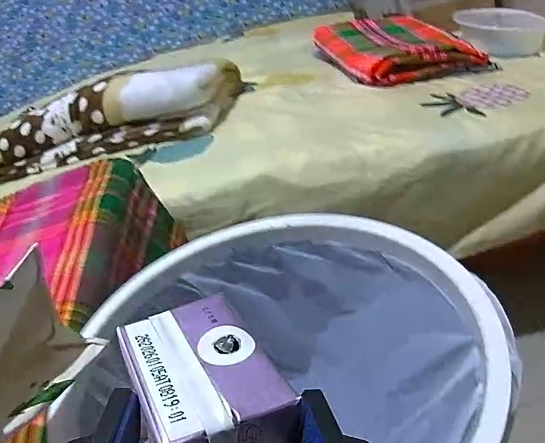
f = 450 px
distance camera to the purple carton at pixel (217,391) ... 0.103 metres
farther target (the bin at pixel (477,290), the point at (461,142)) ... the point at (461,142)
spatial distance the purple carton at pixel (217,391) to the bin at pixel (477,290) ... 0.169 metres
real distance the point at (420,87) to the point at (477,173) ... 0.219 metres
farther from viewpoint the point at (420,87) vs the point at (477,173) ... the point at (420,87)
the point at (140,63) vs the point at (212,148) nearer ... the point at (212,148)
distance between the point at (461,142) and the point at (212,148) ... 0.354 metres
